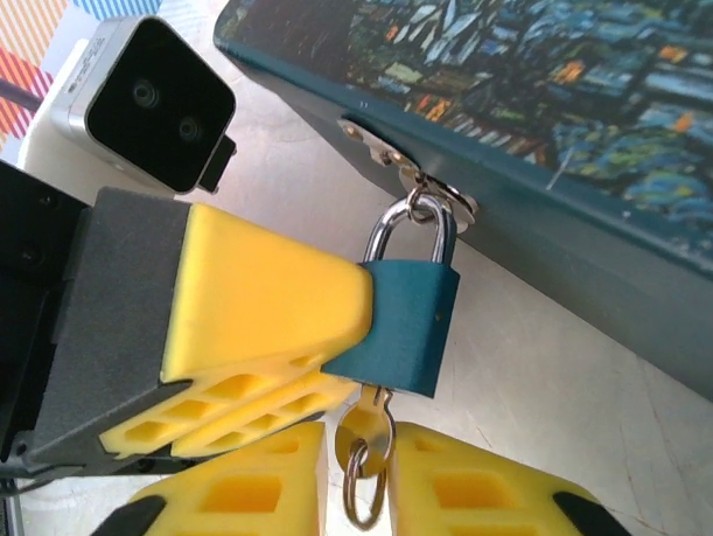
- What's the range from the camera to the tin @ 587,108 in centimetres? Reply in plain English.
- Estimated at 6.6 centimeters.
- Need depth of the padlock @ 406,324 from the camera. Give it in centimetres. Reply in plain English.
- 8.3 centimeters.
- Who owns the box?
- I can't tell who owns it from the photo.
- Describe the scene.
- Yellow robot gripper fingers hold a teal padlock hooked to the latch of a dark painted box, and a key with a ring sits in the lock. A second set of yellow fingers reaches in at the bottom of the view. A silver and black camera-like device with two lenses is at the upper left, above a pale surface.
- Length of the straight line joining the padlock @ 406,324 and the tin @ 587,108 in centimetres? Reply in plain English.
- About 4.4 centimeters, straight-line.
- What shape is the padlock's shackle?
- A curved U shape
